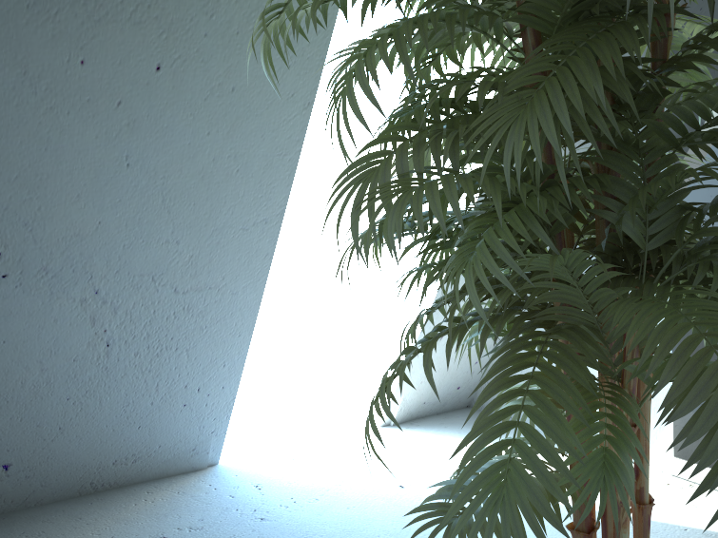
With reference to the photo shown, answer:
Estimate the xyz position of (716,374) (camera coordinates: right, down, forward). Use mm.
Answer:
(342, 101, 811)

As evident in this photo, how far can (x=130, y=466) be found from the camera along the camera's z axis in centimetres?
273

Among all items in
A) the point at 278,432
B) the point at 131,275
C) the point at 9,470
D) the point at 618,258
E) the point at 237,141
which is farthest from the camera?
the point at 278,432

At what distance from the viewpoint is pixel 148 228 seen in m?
2.11

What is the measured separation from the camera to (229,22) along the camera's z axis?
183 centimetres

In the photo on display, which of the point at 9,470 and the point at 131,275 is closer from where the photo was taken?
the point at 131,275

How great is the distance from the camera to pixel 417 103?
4.12ft

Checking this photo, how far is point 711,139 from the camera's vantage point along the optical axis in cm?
111

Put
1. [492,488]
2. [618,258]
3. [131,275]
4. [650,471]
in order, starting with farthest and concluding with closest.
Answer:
[650,471], [131,275], [618,258], [492,488]

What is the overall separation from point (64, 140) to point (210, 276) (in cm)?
62

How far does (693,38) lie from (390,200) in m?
0.50

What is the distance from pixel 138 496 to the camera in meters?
2.68

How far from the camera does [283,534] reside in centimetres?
234

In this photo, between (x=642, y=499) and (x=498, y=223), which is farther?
(x=642, y=499)

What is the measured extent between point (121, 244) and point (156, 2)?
645mm

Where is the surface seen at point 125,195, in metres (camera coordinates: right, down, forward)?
(-0.56, -0.18, 2.01)

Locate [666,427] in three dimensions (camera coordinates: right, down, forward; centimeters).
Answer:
(96, 49, 264)

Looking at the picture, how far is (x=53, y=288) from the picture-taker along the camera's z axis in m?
2.10

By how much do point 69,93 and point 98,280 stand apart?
21.8 inches

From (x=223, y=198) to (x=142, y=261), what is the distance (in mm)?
269

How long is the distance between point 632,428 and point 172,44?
1.23 metres

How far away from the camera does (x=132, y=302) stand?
2254mm

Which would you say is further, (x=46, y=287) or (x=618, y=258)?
(x=46, y=287)
